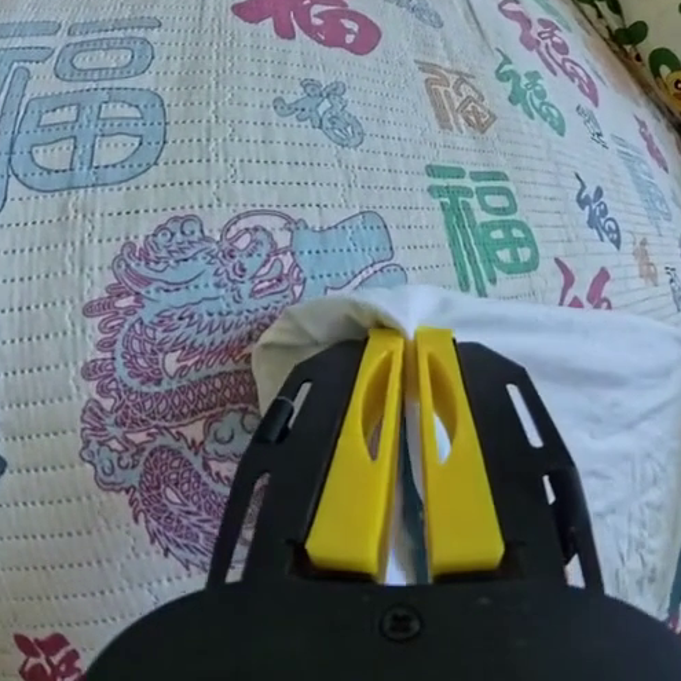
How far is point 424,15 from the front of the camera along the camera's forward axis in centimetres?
31.1

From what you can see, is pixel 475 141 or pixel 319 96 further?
pixel 475 141

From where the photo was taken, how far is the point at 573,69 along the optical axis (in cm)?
43.8

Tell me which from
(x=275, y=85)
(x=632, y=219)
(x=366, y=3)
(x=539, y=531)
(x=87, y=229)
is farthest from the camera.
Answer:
(x=632, y=219)

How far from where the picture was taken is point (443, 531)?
6.4cm

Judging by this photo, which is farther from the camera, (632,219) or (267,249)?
(632,219)

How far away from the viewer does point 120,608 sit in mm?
141

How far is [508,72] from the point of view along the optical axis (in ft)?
1.120

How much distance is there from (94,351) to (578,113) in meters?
0.571

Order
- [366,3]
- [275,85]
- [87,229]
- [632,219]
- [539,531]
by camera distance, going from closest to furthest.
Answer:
[539,531], [87,229], [275,85], [366,3], [632,219]

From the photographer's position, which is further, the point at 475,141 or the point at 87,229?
the point at 475,141

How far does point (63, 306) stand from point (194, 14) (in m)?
0.224

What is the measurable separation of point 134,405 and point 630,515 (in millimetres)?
389

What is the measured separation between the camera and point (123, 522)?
0.152 meters

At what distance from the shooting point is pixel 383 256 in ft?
0.754

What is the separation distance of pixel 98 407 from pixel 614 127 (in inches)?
28.11

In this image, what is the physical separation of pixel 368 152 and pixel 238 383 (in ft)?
0.563

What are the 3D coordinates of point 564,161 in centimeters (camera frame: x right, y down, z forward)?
(23.3, -19.1, 33.7)

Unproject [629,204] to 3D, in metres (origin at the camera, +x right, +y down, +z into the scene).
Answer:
(0.373, -0.179, 0.393)

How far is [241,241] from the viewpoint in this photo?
0.650 feet

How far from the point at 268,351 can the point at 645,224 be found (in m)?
0.527

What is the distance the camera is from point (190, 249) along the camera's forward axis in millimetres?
187

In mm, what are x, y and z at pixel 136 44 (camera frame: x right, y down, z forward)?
(-145, -188, 194)
